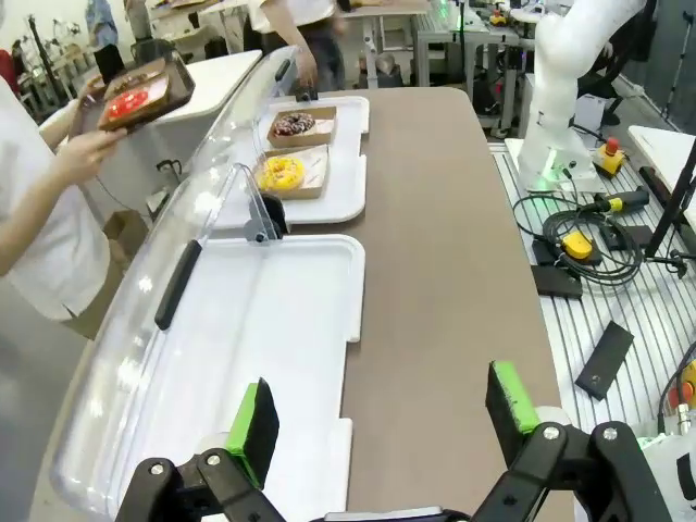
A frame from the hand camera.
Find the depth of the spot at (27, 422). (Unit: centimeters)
130.9 cm.
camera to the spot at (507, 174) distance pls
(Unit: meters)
0.910 m, roughly.
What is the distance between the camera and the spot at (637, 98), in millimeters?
Roughly 2651 mm from the viewpoint.
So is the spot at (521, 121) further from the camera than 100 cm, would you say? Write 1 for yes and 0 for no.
1
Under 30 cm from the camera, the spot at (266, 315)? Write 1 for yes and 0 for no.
0
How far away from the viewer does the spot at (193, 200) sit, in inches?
Maybe 16.4 in.
